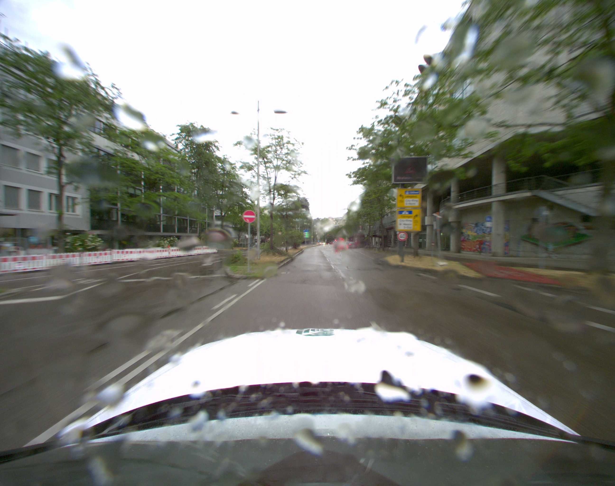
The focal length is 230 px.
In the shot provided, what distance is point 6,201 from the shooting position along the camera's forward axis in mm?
18072

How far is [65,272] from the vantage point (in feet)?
52.2

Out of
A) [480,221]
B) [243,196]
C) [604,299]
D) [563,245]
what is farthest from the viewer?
[243,196]

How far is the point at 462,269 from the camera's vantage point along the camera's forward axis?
11.3m

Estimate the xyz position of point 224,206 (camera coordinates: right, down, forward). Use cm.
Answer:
(-1761, -702, 4640)

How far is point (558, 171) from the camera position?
24280mm

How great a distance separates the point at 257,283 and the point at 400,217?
10029mm

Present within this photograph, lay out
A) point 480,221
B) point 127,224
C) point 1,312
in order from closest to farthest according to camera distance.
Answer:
point 1,312 → point 480,221 → point 127,224

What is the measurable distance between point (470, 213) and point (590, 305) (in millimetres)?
20821

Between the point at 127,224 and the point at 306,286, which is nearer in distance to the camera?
the point at 306,286

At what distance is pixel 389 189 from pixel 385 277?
1175 centimetres

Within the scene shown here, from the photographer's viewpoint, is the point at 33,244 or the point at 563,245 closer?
the point at 563,245

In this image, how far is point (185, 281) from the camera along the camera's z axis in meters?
9.96

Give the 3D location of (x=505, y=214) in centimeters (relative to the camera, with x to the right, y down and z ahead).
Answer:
(1562, -212, 1855)

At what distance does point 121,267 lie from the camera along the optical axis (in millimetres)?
19992

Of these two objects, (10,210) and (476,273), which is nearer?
(476,273)

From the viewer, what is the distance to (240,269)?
495 inches

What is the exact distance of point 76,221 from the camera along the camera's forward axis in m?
23.4

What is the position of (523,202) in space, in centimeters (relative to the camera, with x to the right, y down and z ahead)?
(1664, -303, 1812)

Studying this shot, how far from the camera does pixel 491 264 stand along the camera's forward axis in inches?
495

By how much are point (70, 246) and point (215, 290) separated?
20466 mm

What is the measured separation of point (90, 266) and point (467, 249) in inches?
1335

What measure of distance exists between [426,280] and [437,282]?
567 millimetres
